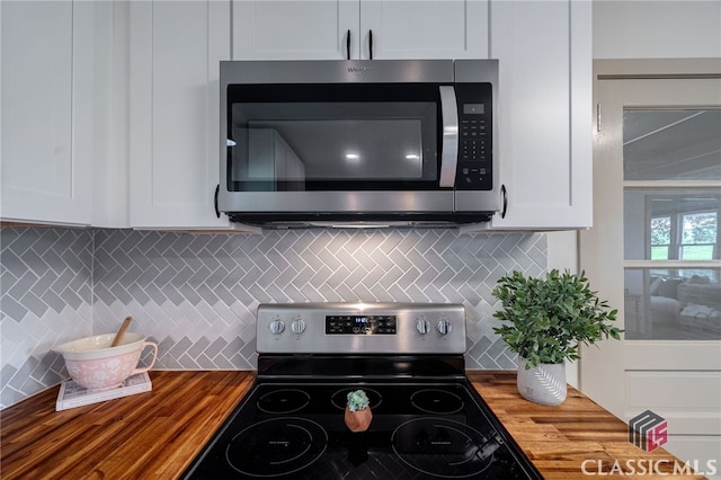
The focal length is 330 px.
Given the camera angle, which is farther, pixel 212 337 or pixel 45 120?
pixel 212 337

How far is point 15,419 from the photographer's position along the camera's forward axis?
0.93 metres

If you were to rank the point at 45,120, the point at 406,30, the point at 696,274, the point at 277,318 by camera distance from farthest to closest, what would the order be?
the point at 696,274
the point at 277,318
the point at 406,30
the point at 45,120

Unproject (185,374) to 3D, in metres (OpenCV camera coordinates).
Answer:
(-0.66, 0.51, 1.26)

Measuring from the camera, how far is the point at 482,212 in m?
0.96

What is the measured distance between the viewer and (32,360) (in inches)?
42.0

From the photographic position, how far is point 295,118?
3.12ft

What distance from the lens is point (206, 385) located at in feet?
3.80

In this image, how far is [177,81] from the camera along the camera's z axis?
1014 mm

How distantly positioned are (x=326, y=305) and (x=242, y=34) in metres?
0.92

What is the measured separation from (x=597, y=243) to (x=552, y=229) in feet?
1.54

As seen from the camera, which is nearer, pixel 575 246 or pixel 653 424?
pixel 653 424

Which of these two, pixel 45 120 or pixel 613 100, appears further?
pixel 613 100

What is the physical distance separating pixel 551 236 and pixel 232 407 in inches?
52.4

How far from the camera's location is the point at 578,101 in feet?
3.28

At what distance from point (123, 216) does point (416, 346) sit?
105cm

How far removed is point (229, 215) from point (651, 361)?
1.76 meters

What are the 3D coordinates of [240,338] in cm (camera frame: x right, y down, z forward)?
(-47, 38, 130)

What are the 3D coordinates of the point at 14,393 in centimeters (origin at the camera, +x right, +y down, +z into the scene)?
(-105, 47, 101)

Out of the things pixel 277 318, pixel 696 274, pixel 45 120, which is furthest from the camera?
pixel 696 274

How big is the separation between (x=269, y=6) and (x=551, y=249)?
1344 millimetres

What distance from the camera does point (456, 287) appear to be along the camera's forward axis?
1295mm

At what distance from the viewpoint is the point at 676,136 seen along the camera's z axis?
4.65 ft
